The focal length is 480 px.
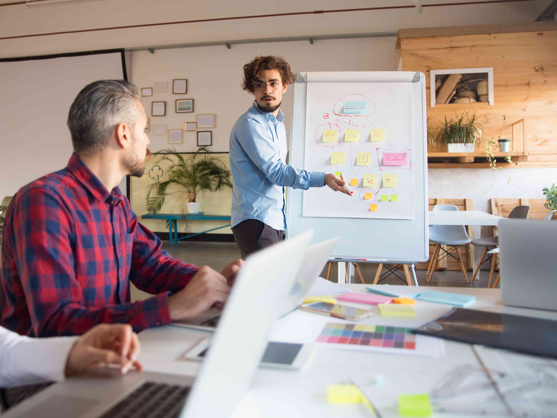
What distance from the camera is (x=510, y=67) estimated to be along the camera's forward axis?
5824 mm

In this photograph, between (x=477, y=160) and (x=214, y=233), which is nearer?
(x=477, y=160)

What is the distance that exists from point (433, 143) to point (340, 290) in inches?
189

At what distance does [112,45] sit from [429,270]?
20.4 ft

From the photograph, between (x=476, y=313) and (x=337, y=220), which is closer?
(x=476, y=313)

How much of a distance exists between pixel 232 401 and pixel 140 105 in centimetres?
102

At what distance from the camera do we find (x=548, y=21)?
5.89 metres

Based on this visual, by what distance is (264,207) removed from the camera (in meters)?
2.60

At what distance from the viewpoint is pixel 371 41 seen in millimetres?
7095

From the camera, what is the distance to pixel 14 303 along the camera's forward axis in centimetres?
120

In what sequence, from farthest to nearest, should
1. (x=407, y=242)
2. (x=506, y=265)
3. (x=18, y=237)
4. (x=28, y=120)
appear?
(x=28, y=120) > (x=407, y=242) > (x=506, y=265) > (x=18, y=237)

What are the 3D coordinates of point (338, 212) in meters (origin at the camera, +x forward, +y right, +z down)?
(2.94, 0.36, 0.02)

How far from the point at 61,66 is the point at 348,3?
4.99 m

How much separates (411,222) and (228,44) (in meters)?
5.58

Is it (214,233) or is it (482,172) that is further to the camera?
(214,233)

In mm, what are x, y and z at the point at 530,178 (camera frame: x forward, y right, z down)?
(5938, 3015, -374)

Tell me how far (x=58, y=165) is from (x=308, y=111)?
677 cm

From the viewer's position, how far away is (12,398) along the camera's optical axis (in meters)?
1.09

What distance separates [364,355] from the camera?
38.3 inches

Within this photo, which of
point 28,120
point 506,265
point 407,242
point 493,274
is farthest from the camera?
point 28,120

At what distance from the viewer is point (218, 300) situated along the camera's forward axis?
44.5 inches

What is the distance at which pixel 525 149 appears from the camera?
225 inches

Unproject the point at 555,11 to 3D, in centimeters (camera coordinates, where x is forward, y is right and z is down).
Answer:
(610, 344, -246)
